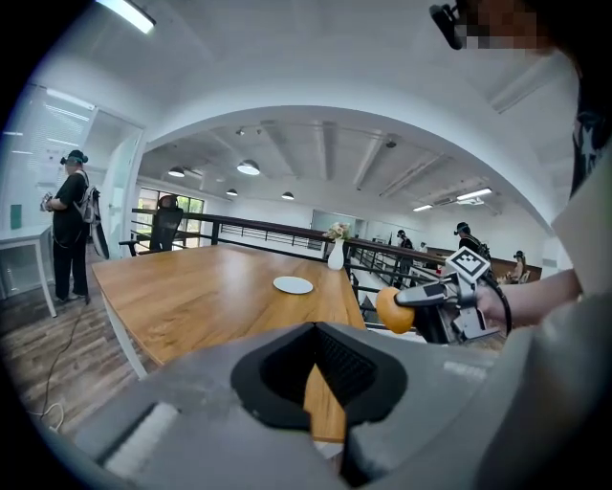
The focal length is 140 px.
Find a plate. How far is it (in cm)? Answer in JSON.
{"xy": [293, 284], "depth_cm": 55.7}
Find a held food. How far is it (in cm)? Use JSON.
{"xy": [393, 310], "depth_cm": 21.9}
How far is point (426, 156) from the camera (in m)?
2.561
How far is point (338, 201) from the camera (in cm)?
538.7
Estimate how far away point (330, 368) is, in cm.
8.1
